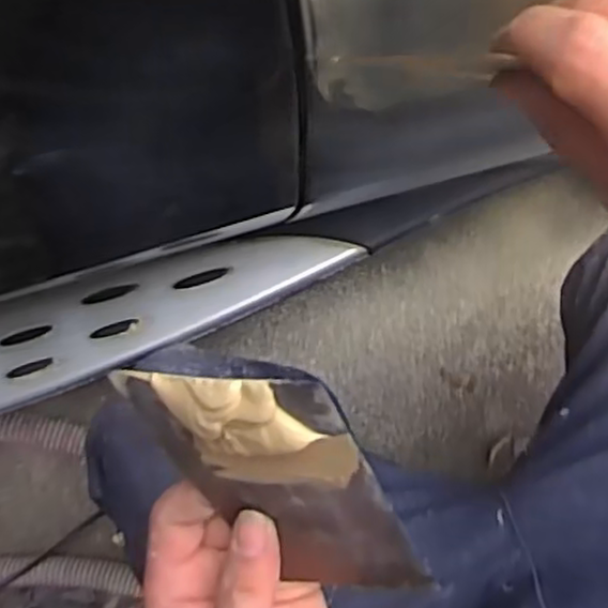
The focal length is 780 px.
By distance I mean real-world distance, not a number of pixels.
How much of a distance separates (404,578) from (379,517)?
44 mm

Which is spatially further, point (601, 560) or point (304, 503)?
point (601, 560)

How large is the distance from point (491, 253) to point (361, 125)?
55.3cm

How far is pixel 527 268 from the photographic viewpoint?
2.893ft

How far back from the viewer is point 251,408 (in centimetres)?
23.9

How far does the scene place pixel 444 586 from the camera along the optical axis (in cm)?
51.8

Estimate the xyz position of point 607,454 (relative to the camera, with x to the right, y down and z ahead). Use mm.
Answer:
(208, 103, 528)

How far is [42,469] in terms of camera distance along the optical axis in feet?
3.074

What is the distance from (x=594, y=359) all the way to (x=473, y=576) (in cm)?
18.2

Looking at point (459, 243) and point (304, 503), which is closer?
point (304, 503)

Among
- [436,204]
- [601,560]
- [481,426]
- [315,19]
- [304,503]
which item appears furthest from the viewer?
[481,426]

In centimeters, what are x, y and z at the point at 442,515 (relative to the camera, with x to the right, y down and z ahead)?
(9.6, 14.7, 53.8)

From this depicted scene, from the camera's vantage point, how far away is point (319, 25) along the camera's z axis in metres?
0.255

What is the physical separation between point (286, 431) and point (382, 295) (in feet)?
2.201

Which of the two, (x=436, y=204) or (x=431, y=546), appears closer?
(x=431, y=546)

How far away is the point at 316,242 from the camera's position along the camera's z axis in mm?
626

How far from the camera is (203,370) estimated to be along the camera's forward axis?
2.005 ft

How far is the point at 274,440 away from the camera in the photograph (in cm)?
24.5

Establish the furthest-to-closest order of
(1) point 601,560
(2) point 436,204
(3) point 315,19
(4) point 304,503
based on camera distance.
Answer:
(2) point 436,204 → (1) point 601,560 → (4) point 304,503 → (3) point 315,19

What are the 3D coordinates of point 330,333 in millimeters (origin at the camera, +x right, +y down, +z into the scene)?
(31, 34, 904)

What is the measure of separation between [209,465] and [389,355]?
62.8 centimetres

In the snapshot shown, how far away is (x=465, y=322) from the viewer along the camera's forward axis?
0.890 meters

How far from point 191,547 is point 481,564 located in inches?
10.93
